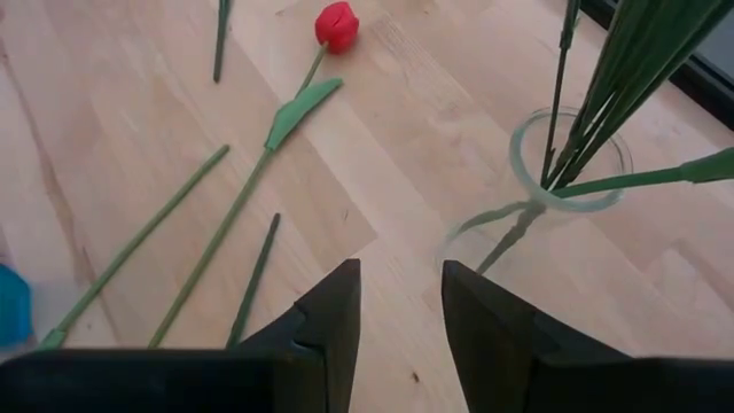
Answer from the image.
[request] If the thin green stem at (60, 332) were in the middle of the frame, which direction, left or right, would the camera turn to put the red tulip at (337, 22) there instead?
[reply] right
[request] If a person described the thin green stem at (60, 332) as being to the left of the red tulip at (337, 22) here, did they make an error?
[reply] no
